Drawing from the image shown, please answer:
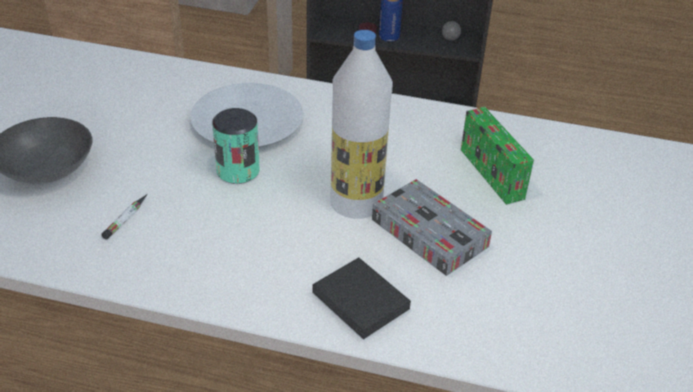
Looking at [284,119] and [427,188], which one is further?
[284,119]

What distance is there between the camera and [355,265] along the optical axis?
1.239 m

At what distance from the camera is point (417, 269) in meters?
1.265

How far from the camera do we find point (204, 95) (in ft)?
5.151

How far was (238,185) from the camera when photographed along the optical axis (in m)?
1.402

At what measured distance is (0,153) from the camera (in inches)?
55.28

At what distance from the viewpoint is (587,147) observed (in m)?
1.513

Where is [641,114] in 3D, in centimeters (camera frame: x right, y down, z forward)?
(98.1, -27.0, 276.4)

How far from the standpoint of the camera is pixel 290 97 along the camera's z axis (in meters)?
1.577

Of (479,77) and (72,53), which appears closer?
(72,53)

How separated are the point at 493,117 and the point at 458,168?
10.7 centimetres

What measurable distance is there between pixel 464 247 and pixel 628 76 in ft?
6.381

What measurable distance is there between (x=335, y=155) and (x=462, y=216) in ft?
0.727

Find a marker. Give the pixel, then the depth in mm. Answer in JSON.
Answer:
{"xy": [122, 218], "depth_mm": 1314}

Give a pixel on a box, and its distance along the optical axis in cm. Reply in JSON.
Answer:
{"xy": [496, 155], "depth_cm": 137.5}

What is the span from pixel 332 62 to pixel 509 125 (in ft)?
4.122

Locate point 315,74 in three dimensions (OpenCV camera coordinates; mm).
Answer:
(-99, -393, 2694)

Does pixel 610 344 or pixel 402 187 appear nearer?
pixel 610 344

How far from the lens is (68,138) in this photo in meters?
1.456
